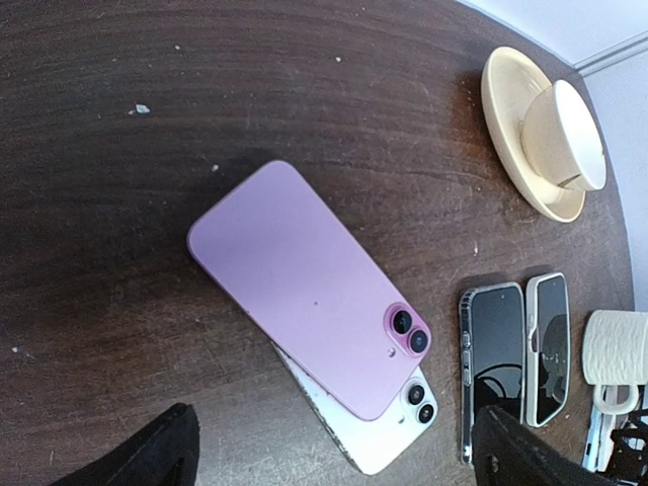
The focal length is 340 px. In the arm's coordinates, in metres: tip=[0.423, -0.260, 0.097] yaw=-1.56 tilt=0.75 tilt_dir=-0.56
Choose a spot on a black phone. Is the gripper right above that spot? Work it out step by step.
Black phone: at (491, 311)
Where the gripper would land: (261, 380)
Error right in the picture: about 0.171 m
Error up in the picture: about 0.037 m
Picture right, in the arm's axes = (cos(yaw), sin(yaw)) = (cos(-1.56), sin(-1.56)) = (0.011, -1.000)
Picture up, in the arm's axes = (-sin(yaw), cos(yaw)) = (1.000, 0.011)
Move = error right * picture right + error up * picture up = 0.171 * (0.011, -1.000) + 0.037 * (1.000, 0.011) = (0.039, -0.171) m
Goal = tip + move = (0.423, -0.260) + (0.039, -0.171) = (0.462, -0.431) m
Distance to move = sqrt(0.039^2 + (-0.171)^2) = 0.175 m
Lined up (within 0.02 m)? 0.175 >= 0.02, so no
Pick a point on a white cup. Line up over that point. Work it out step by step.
White cup: at (561, 141)
Where the gripper would land: (261, 380)
Error right in the picture: about 0.230 m
Error up in the picture: about 0.179 m
Picture right, in the arm's axes = (cos(yaw), sin(yaw)) = (cos(-1.56), sin(-1.56)) = (0.011, -1.000)
Picture up, in the arm's axes = (-sin(yaw), cos(yaw)) = (1.000, 0.011)
Move = error right * picture right + error up * picture up = 0.230 * (0.011, -1.000) + 0.179 * (1.000, 0.011) = (0.182, -0.228) m
Goal = tip + move = (0.423, -0.260) + (0.182, -0.228) = (0.605, -0.488) m
Distance to move = sqrt(0.182^2 + (-0.228)^2) = 0.292 m
Lined up already (within 0.02 m)? 0.292 >= 0.02, so no
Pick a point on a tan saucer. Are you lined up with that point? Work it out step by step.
Tan saucer: at (511, 80)
Where the gripper would land: (261, 380)
Error right in the picture: about 0.247 m
Error up in the picture: about 0.281 m
Picture right, in the arm's axes = (cos(yaw), sin(yaw)) = (cos(-1.56), sin(-1.56)) = (0.011, -1.000)
Picture up, in the arm's axes = (-sin(yaw), cos(yaw)) = (1.000, 0.011)
Move = error right * picture right + error up * picture up = 0.247 * (0.011, -1.000) + 0.281 * (1.000, 0.011) = (0.284, -0.244) m
Goal = tip + move = (0.423, -0.260) + (0.284, -0.244) = (0.707, -0.504) m
Distance to move = sqrt(0.284^2 + (-0.244)^2) = 0.374 m
Lined up (within 0.02 m)? 0.374 >= 0.02, so no
